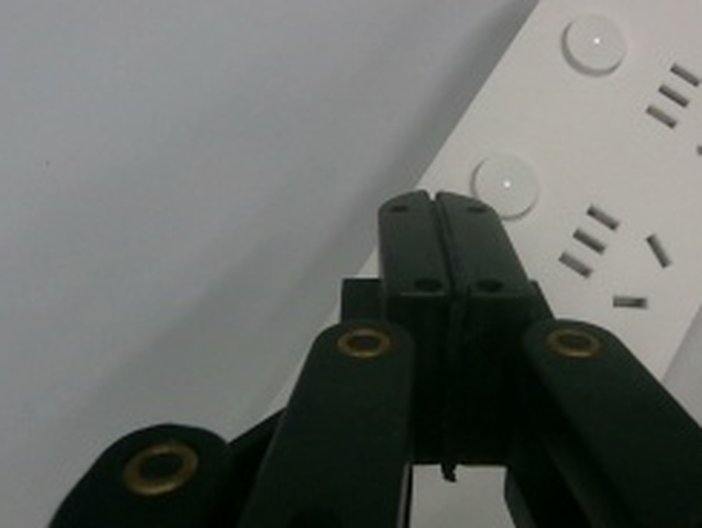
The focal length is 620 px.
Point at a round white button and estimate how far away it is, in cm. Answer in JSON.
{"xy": [594, 41], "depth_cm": 14.7}
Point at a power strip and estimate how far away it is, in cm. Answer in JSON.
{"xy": [614, 142], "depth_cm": 14.5}
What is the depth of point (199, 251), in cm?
16.3
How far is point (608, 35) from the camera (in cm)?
14.8
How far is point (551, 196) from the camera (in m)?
0.142
